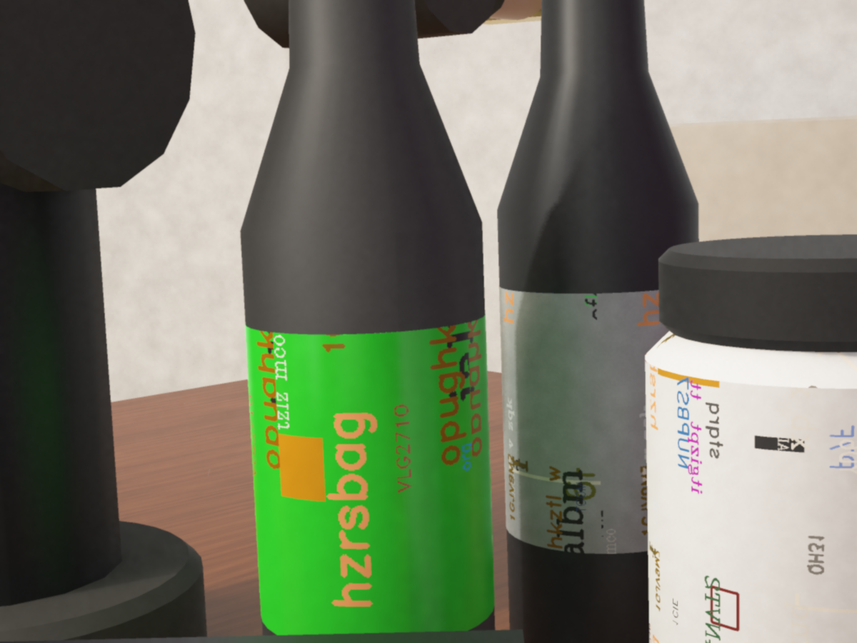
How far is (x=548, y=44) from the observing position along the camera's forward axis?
1.208 ft

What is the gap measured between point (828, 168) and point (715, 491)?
1830 millimetres

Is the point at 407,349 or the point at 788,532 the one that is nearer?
the point at 788,532

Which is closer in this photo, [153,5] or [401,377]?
[401,377]

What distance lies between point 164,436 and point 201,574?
36.0cm

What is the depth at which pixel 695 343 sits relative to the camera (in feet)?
0.72

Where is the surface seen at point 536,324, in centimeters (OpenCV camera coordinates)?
(3.1, 0.1, 36.4)

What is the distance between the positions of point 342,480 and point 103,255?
2.64 meters

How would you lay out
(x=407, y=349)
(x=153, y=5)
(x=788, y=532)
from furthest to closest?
(x=153, y=5)
(x=407, y=349)
(x=788, y=532)

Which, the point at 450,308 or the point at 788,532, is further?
the point at 450,308

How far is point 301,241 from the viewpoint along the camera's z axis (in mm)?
289

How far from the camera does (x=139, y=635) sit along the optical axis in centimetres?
35.3

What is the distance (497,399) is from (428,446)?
0.52 meters

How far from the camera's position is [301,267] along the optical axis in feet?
0.95

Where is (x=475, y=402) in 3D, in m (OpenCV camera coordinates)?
(0.012, 0.020, 0.307)

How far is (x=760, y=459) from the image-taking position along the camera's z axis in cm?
20.6

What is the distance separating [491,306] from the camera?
8.311 ft

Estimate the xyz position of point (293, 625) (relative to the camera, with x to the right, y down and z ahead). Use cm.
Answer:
(-3.3, 7.3, 30.5)

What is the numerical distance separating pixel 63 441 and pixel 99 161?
0.08 m

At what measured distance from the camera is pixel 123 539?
0.41 m

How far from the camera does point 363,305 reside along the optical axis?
0.946 ft

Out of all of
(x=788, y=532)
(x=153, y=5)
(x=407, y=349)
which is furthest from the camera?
(x=153, y=5)

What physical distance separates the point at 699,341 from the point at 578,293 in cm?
13.8
